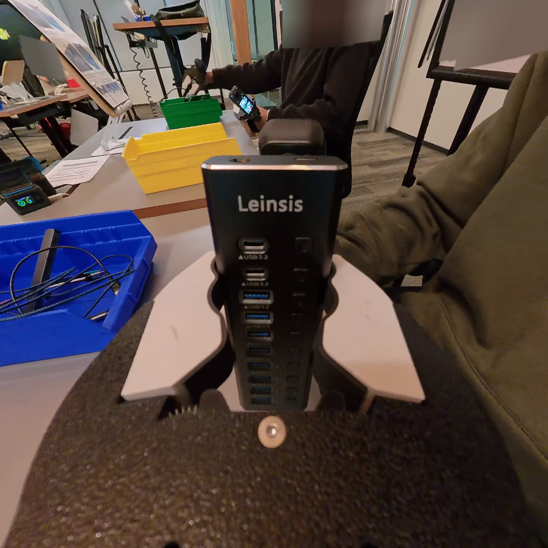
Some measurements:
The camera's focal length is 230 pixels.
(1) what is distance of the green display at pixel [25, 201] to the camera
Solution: Close to 0.581 meters.
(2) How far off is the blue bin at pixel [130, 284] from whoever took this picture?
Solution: 0.332 meters, roughly.
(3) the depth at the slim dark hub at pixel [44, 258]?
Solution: It's roughly 0.365 meters from the lens.
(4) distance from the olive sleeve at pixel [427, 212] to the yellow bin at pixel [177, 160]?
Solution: Approximately 0.574 meters.
